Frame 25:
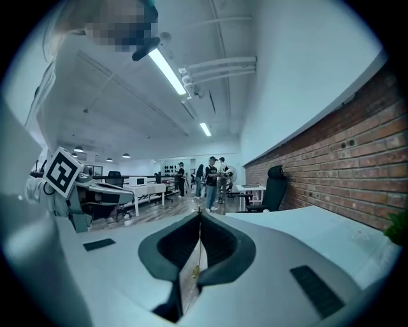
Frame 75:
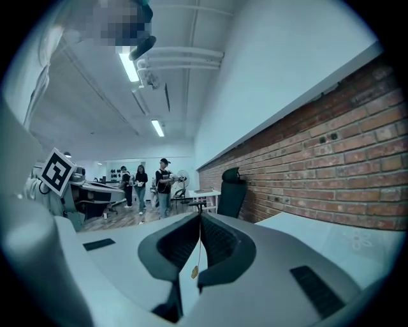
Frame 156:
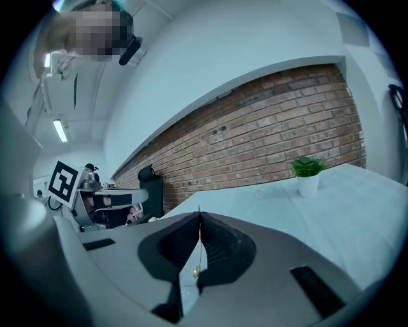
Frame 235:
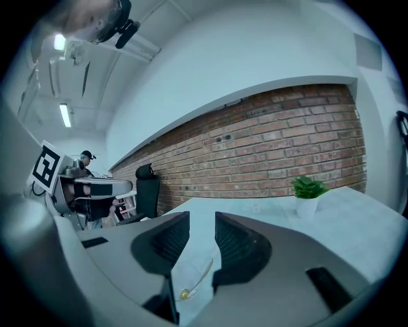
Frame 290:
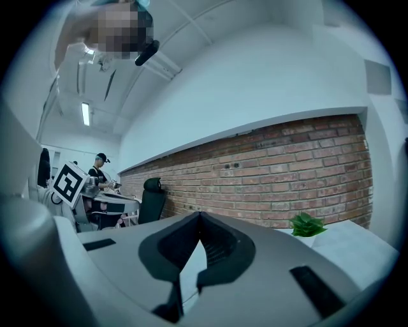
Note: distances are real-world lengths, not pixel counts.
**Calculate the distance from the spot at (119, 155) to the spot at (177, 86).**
11.6 ft

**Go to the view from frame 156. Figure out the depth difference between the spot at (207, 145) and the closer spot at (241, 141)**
0.4 ft

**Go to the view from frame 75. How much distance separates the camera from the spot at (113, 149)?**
12.3 ft

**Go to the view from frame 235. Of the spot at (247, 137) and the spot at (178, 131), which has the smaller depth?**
the spot at (247, 137)

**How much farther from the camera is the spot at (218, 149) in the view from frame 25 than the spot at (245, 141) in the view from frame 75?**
12.0 ft

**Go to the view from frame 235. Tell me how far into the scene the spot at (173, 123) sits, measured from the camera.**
2.5 ft

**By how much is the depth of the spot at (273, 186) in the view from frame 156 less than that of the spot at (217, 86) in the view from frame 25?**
5.0 ft

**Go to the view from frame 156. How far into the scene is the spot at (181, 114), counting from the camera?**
2.3 ft

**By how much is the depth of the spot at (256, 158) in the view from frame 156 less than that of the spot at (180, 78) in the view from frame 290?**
1.7 ft

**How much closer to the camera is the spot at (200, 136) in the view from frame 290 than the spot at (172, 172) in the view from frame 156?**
0.9 ft

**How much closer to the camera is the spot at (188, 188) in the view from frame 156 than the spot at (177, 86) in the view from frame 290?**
0.6 ft

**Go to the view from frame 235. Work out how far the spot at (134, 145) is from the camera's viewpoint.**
3.8 ft

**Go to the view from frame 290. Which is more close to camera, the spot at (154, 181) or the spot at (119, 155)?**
the spot at (154, 181)

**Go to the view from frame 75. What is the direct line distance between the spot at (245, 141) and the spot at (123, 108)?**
12.0 ft

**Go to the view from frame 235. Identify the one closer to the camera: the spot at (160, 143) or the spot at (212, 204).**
the spot at (212, 204)

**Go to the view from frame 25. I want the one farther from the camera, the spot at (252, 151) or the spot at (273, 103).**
the spot at (252, 151)

